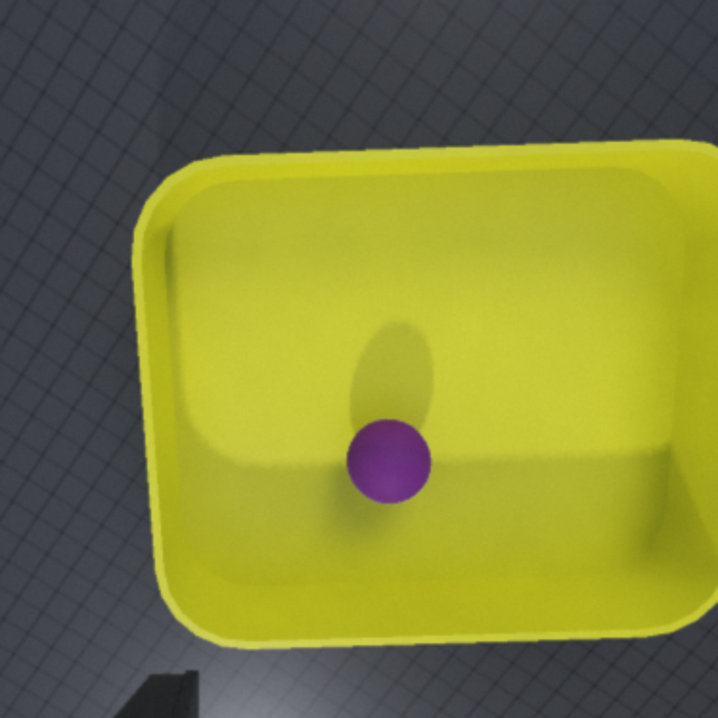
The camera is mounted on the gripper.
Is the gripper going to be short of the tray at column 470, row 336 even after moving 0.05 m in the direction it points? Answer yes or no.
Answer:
Yes
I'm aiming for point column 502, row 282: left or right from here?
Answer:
right
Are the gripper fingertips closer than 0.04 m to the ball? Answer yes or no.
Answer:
No
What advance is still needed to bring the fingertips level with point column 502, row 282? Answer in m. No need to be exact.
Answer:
0.12
